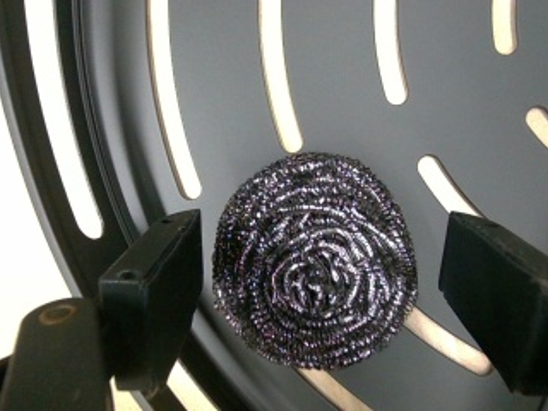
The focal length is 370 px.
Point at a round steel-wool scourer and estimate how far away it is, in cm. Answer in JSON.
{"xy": [315, 271], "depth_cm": 9.8}
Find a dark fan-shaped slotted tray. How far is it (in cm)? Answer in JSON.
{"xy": [471, 77], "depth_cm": 13.1}
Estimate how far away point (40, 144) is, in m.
0.11
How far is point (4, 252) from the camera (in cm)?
14.4
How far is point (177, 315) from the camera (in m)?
0.08
